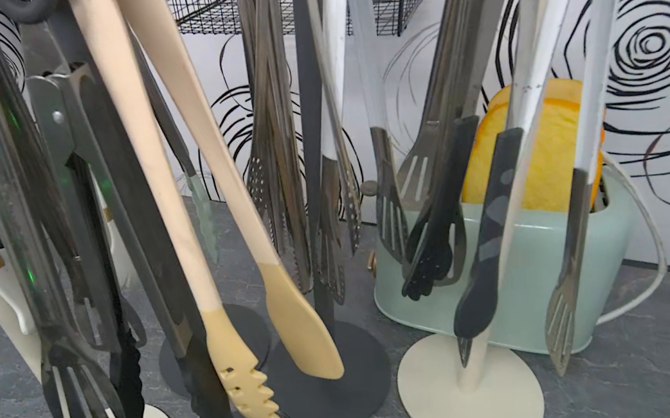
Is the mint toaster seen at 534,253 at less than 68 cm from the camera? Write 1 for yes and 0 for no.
1
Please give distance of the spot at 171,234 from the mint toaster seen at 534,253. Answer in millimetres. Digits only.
349
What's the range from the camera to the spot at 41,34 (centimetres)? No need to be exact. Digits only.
14
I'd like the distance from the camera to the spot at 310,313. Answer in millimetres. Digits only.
236
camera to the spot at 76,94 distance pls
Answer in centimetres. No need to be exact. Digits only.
15
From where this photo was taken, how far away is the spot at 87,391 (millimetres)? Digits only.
223
